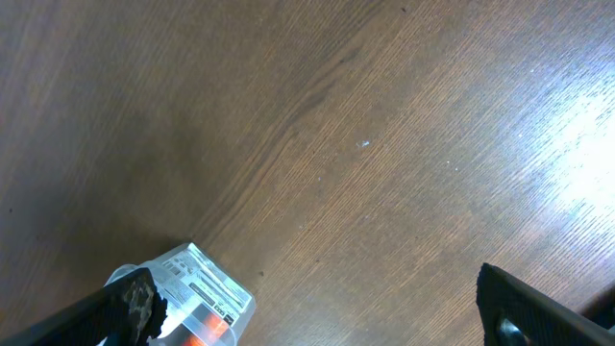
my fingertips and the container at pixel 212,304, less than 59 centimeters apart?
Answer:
Yes
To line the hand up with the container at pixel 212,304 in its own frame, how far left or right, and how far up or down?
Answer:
8.9 centimeters to the left, 16.7 centimeters down
